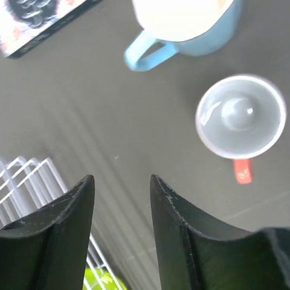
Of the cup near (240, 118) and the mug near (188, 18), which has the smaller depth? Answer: The mug
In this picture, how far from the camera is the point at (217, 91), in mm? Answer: ~208mm
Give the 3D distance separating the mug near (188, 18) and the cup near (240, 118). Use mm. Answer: ~129mm
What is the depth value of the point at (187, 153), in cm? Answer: ~31.3cm
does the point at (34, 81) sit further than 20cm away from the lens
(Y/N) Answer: Y
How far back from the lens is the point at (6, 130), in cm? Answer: ~43.9cm
